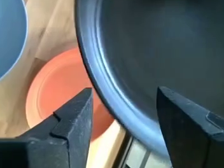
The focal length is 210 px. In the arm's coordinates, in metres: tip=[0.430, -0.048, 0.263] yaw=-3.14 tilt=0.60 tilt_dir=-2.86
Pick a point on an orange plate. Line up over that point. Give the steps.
Orange plate: pixel (61, 93)
Where the gripper would land: (26, 45)
Offset right in the image ≈ 0.063 m
Offset up in the image ≈ -0.096 m
Image right, in the arm's axes = (cos(yaw), sin(yaw)) = (cos(-3.14), sin(-3.14)) = (-1.000, -0.002)
Image up, in the arm's axes = (-sin(yaw), cos(yaw)) = (0.002, -1.000)
Move = offset right × image right + offset up × image up = 0.063 × (-1.000, -0.002) + (-0.096) × (0.002, -1.000) = (-0.063, 0.096) m
Target = tip + move = (0.430, -0.048) + (-0.063, 0.096) = (0.367, 0.048) m
Length of the move = √((-0.063)² + 0.096²) = 0.115 m
Lined up to begin with (within 0.02 m)? 0.115 ≥ 0.02, so no
